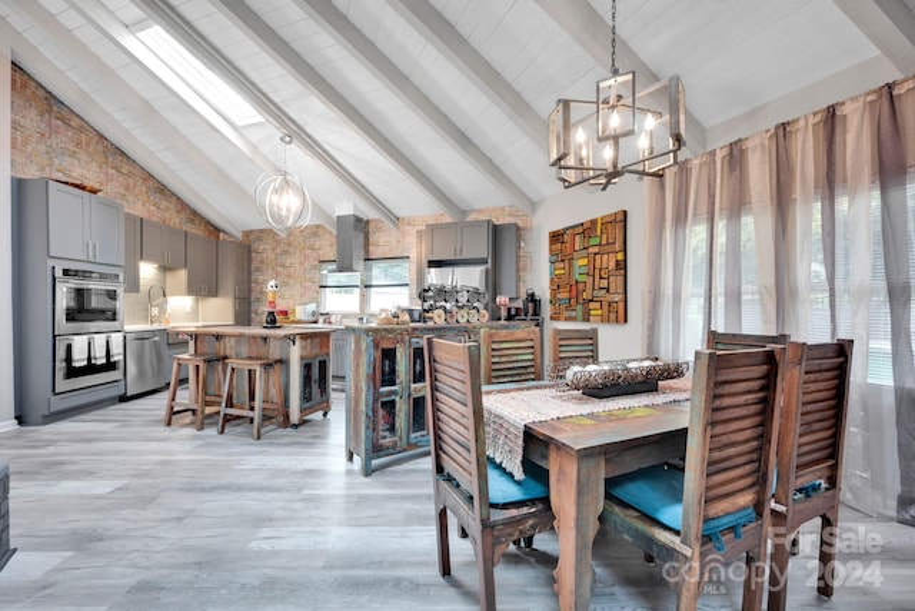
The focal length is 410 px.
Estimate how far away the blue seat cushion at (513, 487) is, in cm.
146.5
